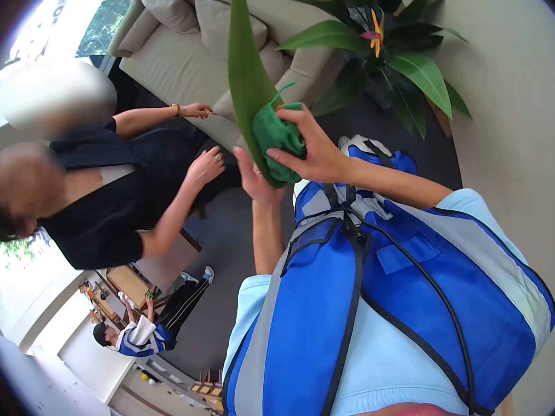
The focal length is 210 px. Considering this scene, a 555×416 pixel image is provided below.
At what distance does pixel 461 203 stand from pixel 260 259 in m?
0.393

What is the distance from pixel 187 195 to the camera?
0.579m

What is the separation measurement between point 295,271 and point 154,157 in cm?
57.5

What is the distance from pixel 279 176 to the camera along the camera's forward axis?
35.4 cm

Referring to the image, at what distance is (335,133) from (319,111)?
1.079 meters

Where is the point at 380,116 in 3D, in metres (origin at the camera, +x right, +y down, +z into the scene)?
(0.669, -0.616, 1.198)

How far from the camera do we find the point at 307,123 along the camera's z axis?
11.05 inches

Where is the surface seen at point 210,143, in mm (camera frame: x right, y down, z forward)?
(-372, -356, 1097)

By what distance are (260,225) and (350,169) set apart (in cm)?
19.3

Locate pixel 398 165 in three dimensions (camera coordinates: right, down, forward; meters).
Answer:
(0.260, -0.095, 0.403)

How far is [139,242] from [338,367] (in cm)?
58.6

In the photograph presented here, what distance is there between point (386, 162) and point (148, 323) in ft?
6.702

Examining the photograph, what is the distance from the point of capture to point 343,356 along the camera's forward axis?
0.147 metres

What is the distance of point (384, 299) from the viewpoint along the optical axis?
19.2cm

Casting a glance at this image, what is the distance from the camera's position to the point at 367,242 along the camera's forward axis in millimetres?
246

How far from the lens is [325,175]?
12.38 inches

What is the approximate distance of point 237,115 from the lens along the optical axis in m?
0.269

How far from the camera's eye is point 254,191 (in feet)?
1.123

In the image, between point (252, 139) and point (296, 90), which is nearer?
point (252, 139)
